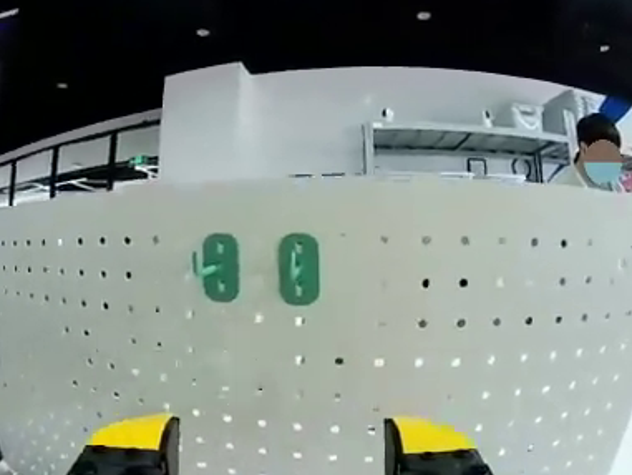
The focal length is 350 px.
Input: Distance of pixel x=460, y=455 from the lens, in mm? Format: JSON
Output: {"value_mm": 74}
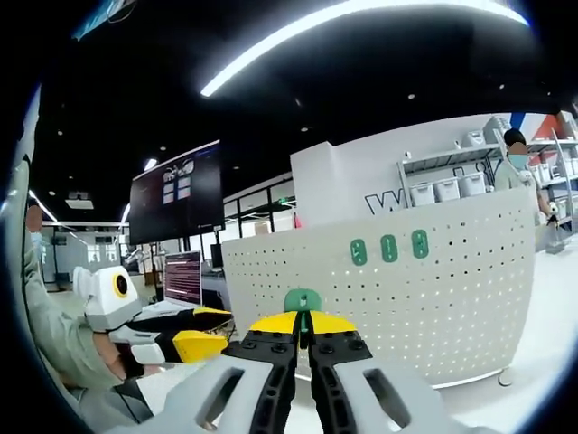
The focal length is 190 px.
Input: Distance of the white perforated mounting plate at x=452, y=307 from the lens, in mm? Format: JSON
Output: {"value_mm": 212}
